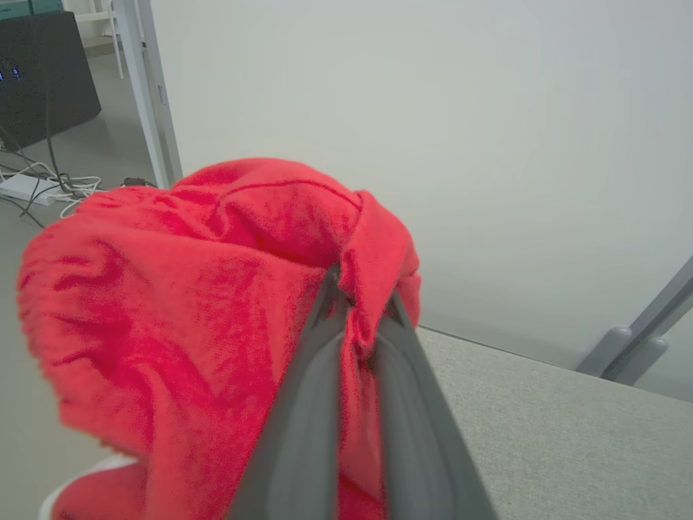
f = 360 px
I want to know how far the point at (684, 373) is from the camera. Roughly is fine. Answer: 66 centimetres
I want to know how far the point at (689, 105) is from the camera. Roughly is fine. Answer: 42 centimetres
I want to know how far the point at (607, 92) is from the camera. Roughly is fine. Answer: 45 centimetres
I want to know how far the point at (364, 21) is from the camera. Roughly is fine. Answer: 50 centimetres
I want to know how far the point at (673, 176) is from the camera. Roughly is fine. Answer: 48 centimetres
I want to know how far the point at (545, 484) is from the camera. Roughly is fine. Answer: 33 centimetres
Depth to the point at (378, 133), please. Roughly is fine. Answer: 59 centimetres
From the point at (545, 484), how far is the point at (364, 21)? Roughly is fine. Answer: 62 centimetres
